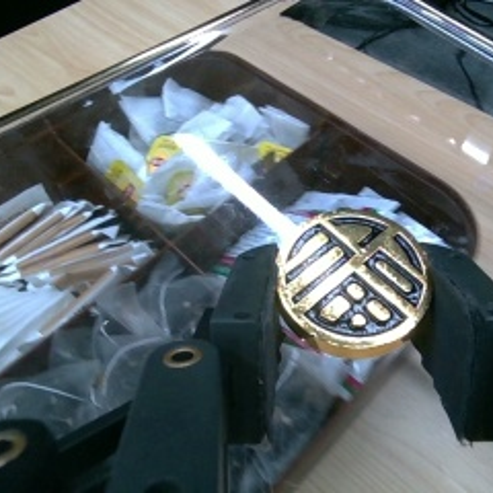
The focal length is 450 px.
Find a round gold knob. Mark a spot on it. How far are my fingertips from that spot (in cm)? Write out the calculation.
Where the fingertips would meet: pixel (344, 280), depth: about 11.2 cm
Round gold knob: pixel (354, 288), depth: about 9.3 cm
Ahead = object depth - fingertip depth = 9.3 - 11.2 = -1.9 cm
Right of the fingertips: about 0.0 cm
Down from the fingertips: about 0.0 cm
Straight-line distance = sqrt(ahead^2 + right^2 + down^2) = sqrt((-1.9)^2 + 0.0^2 + 0.0^2) = 1.9 cm
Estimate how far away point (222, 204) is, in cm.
25.6
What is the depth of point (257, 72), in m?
0.305
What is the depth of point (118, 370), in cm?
20.3
